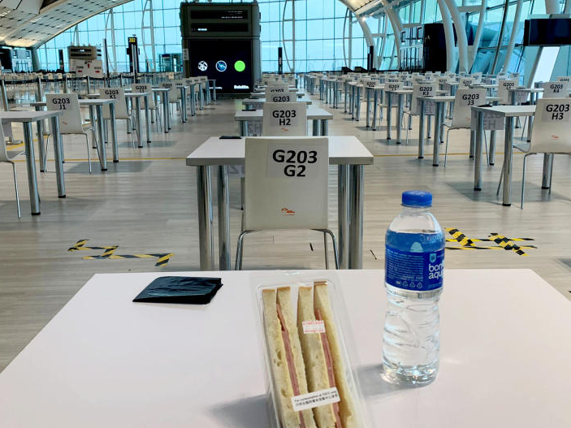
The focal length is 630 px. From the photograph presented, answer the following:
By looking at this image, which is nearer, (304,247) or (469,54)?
(304,247)

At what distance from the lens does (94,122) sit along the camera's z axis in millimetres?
8624

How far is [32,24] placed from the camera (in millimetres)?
43480

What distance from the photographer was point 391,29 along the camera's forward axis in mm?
33397

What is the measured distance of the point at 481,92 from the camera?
291 inches

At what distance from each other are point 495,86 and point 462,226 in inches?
266

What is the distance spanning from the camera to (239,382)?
0.97 meters

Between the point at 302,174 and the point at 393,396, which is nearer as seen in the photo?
the point at 393,396

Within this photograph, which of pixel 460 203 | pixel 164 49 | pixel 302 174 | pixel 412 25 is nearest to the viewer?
pixel 302 174

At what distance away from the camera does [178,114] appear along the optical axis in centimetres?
1525

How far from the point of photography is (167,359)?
1.04m

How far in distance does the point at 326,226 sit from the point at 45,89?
16890 mm

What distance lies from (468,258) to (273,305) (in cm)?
324

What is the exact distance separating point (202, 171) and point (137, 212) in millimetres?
2310

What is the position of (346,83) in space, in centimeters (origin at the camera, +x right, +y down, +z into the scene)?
(148, -318, 1519)

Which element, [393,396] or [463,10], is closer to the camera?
[393,396]

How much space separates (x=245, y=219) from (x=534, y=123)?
316cm

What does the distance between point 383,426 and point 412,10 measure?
30.6 meters

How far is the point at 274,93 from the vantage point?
26.0 ft

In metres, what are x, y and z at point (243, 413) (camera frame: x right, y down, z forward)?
(-0.06, 0.28, 0.88)

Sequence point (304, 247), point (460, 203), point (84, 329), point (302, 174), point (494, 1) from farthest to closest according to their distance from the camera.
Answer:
point (494, 1) → point (460, 203) → point (304, 247) → point (302, 174) → point (84, 329)

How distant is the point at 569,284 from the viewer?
3451mm

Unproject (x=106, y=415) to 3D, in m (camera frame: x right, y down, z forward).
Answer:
(-0.25, 0.28, 0.88)
